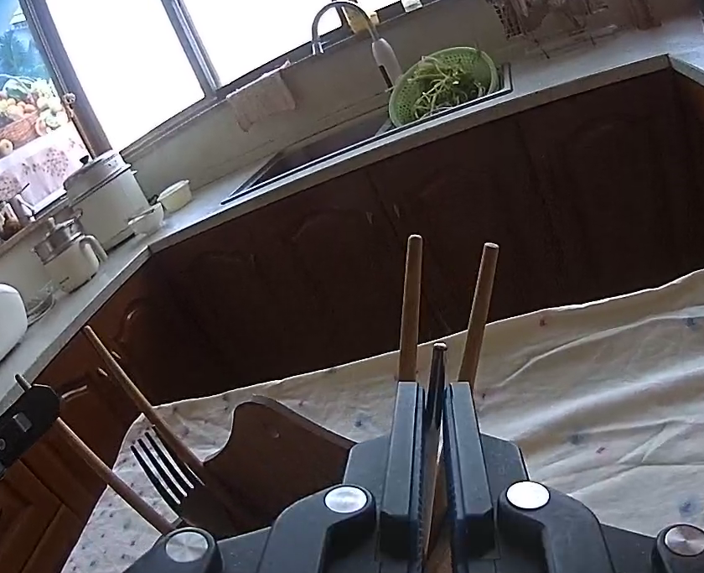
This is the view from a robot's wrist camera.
Is the spot at pixel <160, 391> in front of the spot at pixel <220, 476>, as seen from the camera?
A. No
B. Yes
=> A.
What is the distance between the camera and the spot at pixel <120, 49>?
A. 116.3 in
B. 180.5 in
C. 75.0 in
D. 48.3 in
=> C.
The spot at pixel <330, 33> — depth?
A. 102.5 in
B. 60.1 in
=> B.
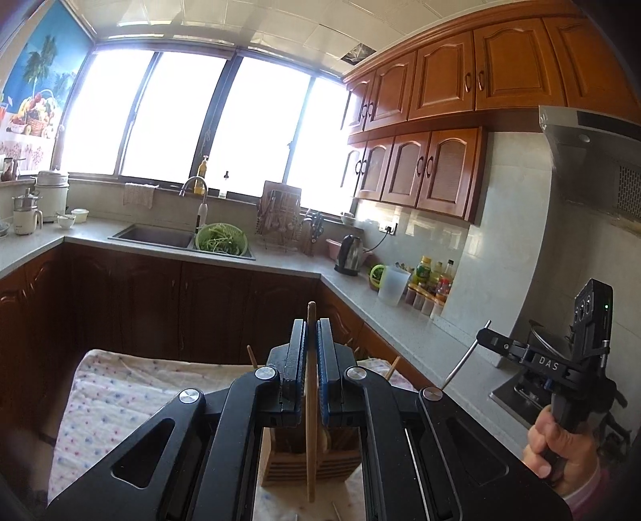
Is the spot at pixel <144, 223> in front of the spot at pixel <421, 176>, as seen from the camera?
A. Yes
B. No
=> B.
What is the distance between the camera and the spot at pixel <308, 218>?
A. 64.1 in
B. 114.9 in
=> A.
The spot at pixel <446, 168> — depth?
A. 36.5 in
B. 21.4 in
C. 12.6 in
=> A.
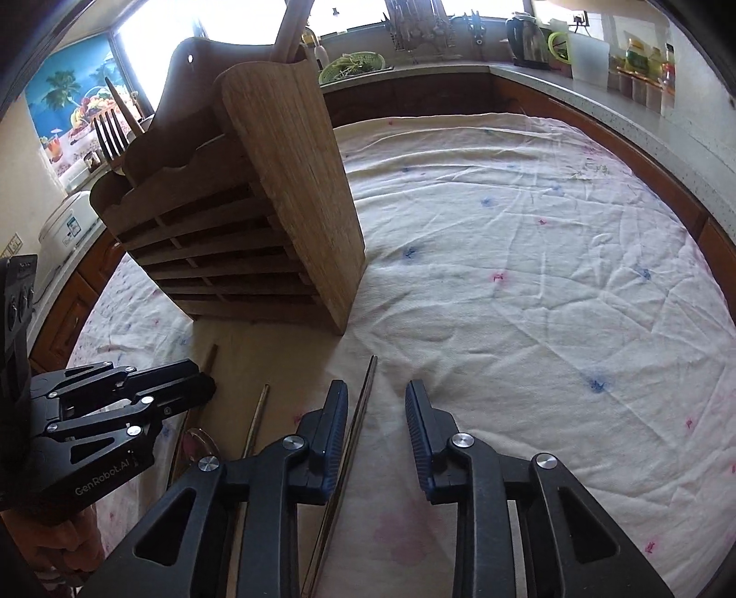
Is the spot at pixel <313, 194> in front of the spot at pixel <561, 137>, as seen from the camera?
A. No
B. Yes
=> B.
What is the distance between the camera and the spot at pixel <521, 374>?
A. 7.1 in
B. 4.6 in
C. 10.9 in
=> B.
The spot at pixel <546, 285> — depth?
A. 11.6 in
B. 5.5 in
C. 24.3 in
D. 51.0 in
=> B.
